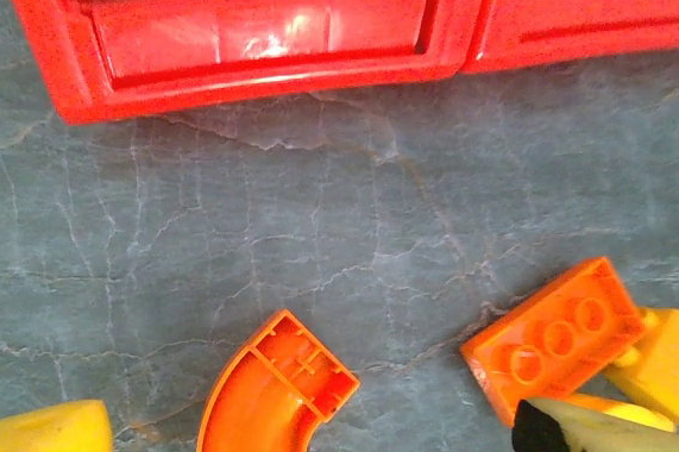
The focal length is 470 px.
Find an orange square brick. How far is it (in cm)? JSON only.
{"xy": [542, 350], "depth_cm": 16.0}
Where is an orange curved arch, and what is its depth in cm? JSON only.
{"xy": [284, 385], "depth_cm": 13.6}
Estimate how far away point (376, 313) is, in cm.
16.2
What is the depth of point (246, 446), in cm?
13.5
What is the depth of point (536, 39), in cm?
14.7
